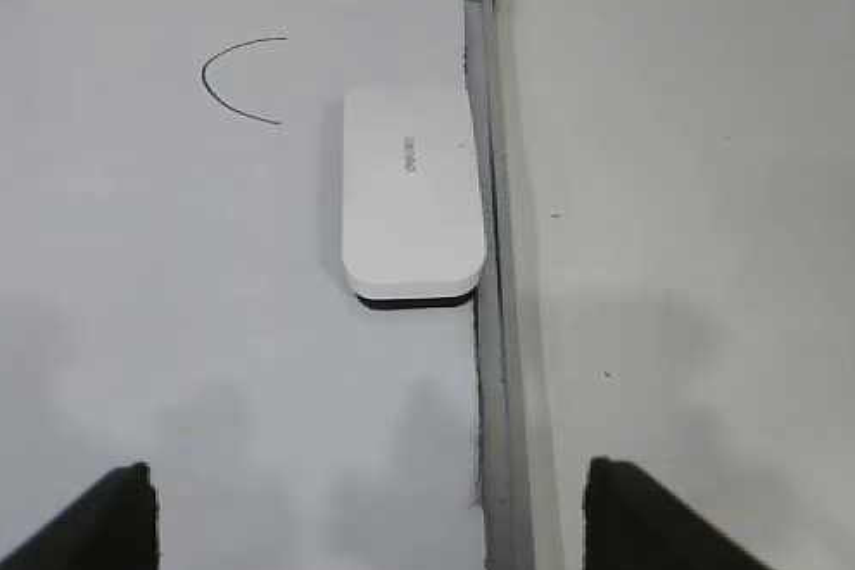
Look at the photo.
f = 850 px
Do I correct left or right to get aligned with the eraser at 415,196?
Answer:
right
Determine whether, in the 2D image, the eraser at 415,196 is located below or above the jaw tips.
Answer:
above
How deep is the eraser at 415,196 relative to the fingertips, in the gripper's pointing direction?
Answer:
255 millimeters
